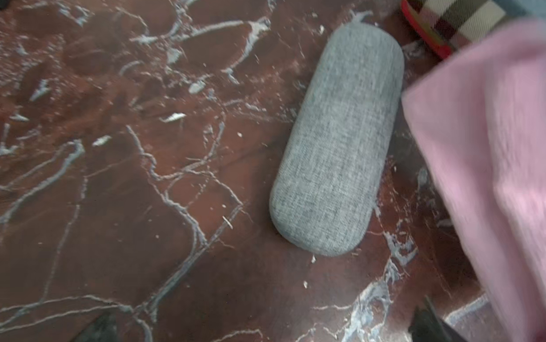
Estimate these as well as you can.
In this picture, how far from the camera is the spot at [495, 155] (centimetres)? 14.1 centimetres
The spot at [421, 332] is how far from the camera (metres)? 0.093 metres
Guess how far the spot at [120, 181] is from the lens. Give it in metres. 0.193 metres
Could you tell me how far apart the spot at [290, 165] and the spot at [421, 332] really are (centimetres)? 10.7 centimetres
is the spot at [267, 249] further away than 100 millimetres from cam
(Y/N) Y
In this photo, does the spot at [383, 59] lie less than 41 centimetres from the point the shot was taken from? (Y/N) Y
